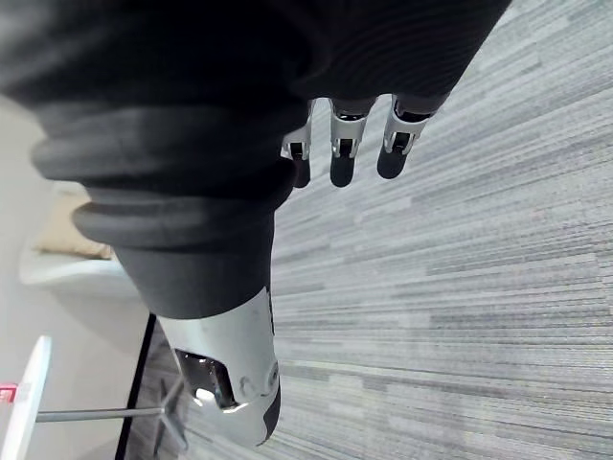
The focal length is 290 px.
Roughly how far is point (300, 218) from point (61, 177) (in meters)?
0.990

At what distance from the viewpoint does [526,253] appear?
52.6 cm

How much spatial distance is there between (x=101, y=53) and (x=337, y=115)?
0.103 m

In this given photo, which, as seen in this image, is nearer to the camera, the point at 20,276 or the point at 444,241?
the point at 444,241

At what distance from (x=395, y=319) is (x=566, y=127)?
0.499m

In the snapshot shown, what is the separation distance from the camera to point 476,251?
585 mm

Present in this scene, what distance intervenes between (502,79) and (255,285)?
0.817m

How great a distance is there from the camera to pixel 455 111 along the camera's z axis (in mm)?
697

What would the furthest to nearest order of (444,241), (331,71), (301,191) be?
(301,191), (444,241), (331,71)

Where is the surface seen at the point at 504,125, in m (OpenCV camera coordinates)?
(0.435, -0.243, 0.606)

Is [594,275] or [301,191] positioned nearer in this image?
[594,275]

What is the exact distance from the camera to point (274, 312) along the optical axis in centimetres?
99.4

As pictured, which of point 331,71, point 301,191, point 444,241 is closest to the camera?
point 331,71

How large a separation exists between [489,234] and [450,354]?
25.1 centimetres

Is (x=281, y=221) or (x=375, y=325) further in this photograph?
(x=281, y=221)

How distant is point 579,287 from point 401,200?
38.4cm

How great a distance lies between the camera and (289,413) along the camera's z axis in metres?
0.826

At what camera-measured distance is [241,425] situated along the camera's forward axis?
8.5 centimetres

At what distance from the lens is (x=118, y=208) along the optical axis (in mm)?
49

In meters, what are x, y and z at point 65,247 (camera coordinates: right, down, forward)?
(-1.113, 0.038, 1.370)

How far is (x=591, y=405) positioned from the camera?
1.344 feet

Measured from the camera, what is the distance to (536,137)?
55.7cm

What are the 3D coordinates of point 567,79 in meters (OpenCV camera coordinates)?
(0.518, -0.309, 0.541)
